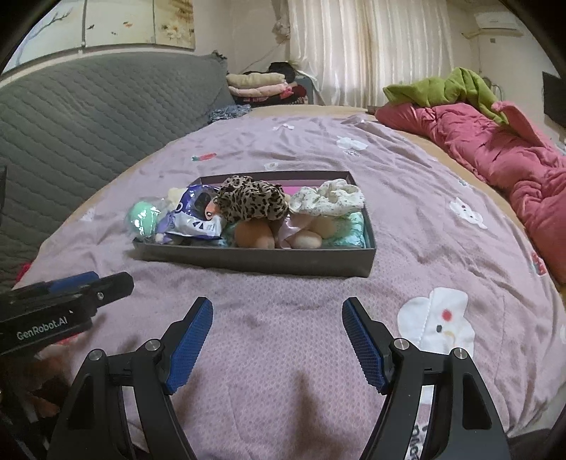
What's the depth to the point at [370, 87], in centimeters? The camera is 198.4 centimeters from the point at [370, 87].
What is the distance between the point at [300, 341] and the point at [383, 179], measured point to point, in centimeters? I'd say 35.1 centimeters.
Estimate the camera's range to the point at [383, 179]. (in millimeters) Roughly 385 millimeters from the viewpoint.
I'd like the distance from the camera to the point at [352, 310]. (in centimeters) 9.8 centimeters, roughly.
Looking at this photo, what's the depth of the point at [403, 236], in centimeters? 26.2 centimeters, roughly.
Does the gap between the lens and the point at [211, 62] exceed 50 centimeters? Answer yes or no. Yes
